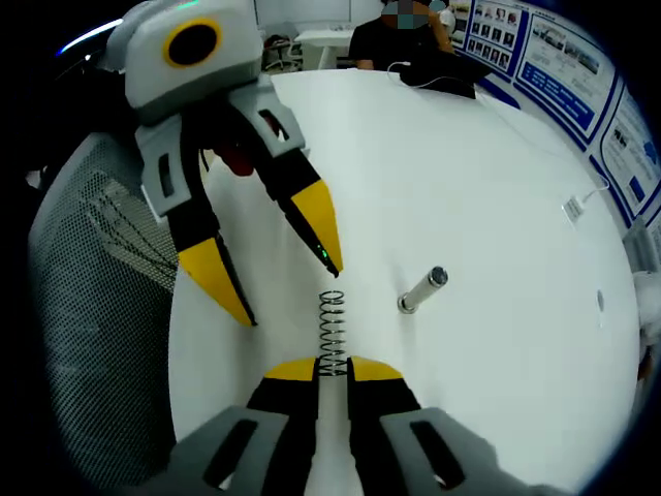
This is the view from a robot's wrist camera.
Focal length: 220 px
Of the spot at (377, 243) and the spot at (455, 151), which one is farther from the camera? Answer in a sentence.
In terms of distance to the camera, between the spot at (455, 151) and the spot at (377, 243) the larger belongs to the spot at (455, 151).
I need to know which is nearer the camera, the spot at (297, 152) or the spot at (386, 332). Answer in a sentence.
Comparing how far the spot at (297, 152) and the spot at (386, 332) are from the camera, the nearer is the spot at (297, 152).
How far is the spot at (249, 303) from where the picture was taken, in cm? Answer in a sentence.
From where the picture was taken, the spot at (249, 303) is about 15.9 centimetres away.
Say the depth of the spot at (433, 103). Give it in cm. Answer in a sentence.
The distance between the lens and the spot at (433, 103) is 33.2 centimetres.
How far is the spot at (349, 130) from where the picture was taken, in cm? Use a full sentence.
The distance between the camera and the spot at (349, 130) comes out to 26.2 centimetres.
